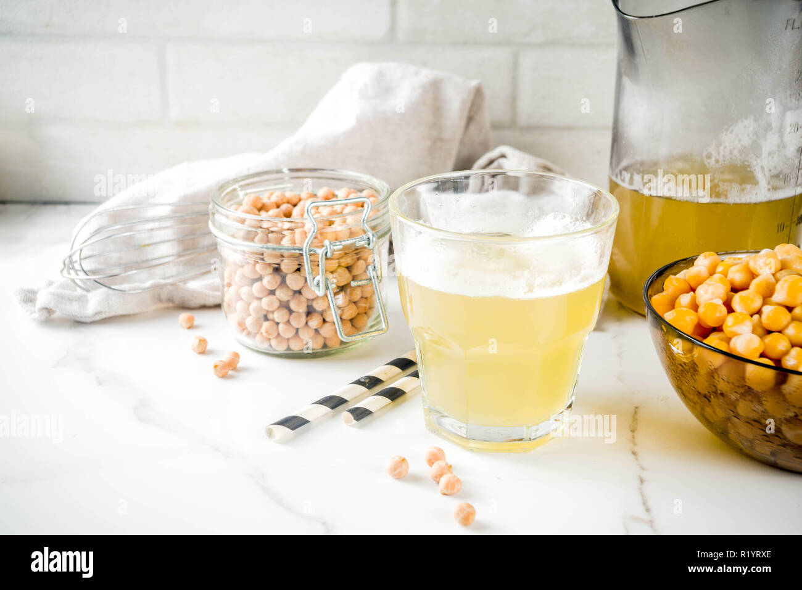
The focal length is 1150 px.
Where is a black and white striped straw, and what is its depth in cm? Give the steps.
Position in the image: (339, 397)
Edges: (269, 437), (416, 355)
Size in pixels = √((416 - 269)² + (437 - 355)²) = 168 px
Real size ≈ 6.6 cm
Distance from the camera = focal length × real size / size in pixels = 1150 × 6.6 / 168 = 45.2 cm
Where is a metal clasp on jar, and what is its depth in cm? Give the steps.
Position in the image: (330, 251)
Edges: (329, 201), (361, 338)
Size in pixels = √((361 - 329)² + (338 - 201)²) = 141 px
Real size ≈ 5.7 cm
Distance from the camera = focal length × real size / size in pixels = 1150 × 5.7 / 141 = 46.5 cm
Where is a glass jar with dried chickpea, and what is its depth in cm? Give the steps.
Position in the image: (293, 253)
Edges: (289, 170), (317, 356)
Size in pixels = √((317 - 289)² + (356 - 170)²) = 188 px
Real size ≈ 7.9 cm
Distance from the camera = focal length × real size / size in pixels = 1150 × 7.9 / 188 = 48.3 cm
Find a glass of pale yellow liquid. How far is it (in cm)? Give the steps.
Position in the image: (500, 298)
Edges: (493, 450), (505, 171)
Size in pixels = √((505 - 493)² + (450 - 171)²) = 279 px
Real size ≈ 10.1 cm
Distance from the camera = focal length × real size / size in pixels = 1150 × 10.1 / 279 = 41.6 cm
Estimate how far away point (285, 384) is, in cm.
47.0
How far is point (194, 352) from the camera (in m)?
0.496
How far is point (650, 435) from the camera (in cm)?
43.5
